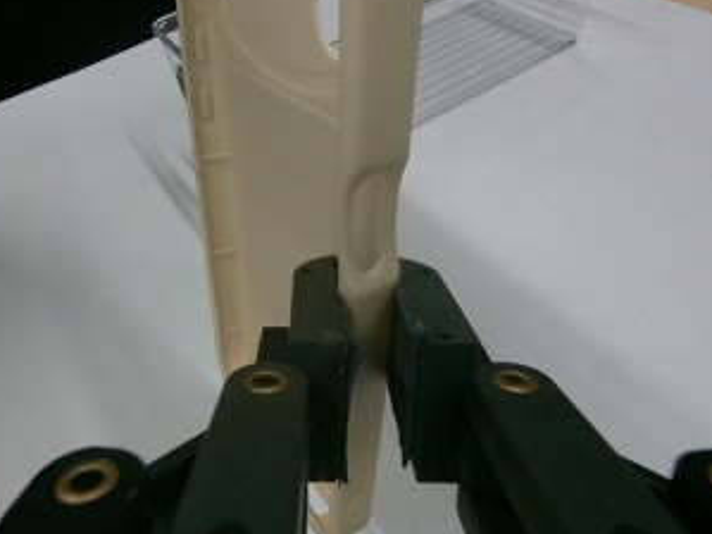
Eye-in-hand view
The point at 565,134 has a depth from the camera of 0.30 m.
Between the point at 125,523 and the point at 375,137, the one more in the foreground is the point at 125,523.
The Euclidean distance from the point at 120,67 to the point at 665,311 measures 0.40 m.
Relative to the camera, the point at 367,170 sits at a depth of 0.07 m.
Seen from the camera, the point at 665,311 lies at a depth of 0.22 m.
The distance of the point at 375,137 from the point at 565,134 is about 0.26 m.
